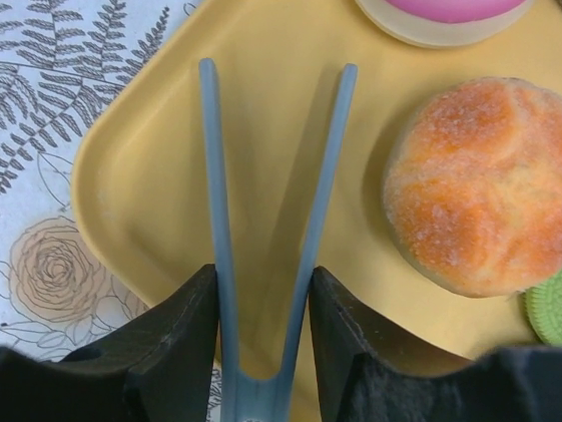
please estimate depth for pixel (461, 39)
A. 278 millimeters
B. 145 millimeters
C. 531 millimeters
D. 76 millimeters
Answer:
B
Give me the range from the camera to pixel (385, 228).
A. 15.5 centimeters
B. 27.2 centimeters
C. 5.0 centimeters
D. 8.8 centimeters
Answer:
A
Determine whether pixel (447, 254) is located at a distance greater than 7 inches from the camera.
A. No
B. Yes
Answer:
A
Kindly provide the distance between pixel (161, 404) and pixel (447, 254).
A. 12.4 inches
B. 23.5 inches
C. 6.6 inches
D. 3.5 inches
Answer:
D
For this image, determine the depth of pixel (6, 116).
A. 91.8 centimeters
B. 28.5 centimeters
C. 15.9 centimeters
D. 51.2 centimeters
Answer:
C
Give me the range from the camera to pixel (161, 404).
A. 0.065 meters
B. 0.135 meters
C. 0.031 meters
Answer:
A
